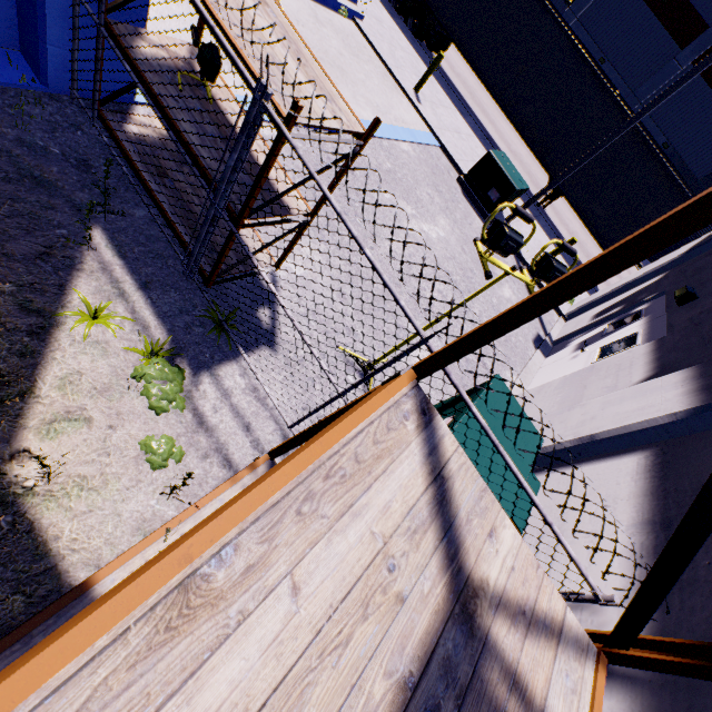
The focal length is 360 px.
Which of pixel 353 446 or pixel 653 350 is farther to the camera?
pixel 653 350

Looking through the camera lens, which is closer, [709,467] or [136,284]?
[709,467]

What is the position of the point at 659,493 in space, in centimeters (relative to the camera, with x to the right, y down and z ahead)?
(237, 107, 278)

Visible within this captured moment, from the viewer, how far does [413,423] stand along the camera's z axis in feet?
6.02

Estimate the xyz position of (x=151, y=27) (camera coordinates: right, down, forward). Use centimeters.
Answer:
(-302, -487, 527)

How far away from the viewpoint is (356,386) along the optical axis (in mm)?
2936

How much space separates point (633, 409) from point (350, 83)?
9.63 meters

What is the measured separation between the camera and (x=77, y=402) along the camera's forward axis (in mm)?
2908

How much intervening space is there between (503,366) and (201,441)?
6.05 m

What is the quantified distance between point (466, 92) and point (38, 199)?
1987 cm

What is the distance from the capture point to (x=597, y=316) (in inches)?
351

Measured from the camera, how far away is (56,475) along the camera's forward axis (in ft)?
8.13

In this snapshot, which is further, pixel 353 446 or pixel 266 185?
pixel 266 185

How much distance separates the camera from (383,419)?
1723 mm

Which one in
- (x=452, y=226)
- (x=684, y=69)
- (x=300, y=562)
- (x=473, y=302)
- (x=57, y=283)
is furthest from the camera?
(x=684, y=69)

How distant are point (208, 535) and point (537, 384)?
291 inches

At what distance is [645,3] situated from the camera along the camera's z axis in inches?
960

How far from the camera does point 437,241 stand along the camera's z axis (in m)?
8.09

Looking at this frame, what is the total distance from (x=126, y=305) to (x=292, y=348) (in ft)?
5.81

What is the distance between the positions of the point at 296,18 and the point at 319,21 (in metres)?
1.18

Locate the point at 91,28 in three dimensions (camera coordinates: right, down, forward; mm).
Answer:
(-2753, -3413, 3709)

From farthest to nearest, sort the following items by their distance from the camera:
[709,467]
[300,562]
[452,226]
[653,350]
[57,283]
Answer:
[452,226]
[653,350]
[57,283]
[709,467]
[300,562]

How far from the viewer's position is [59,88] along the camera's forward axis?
4.00 m
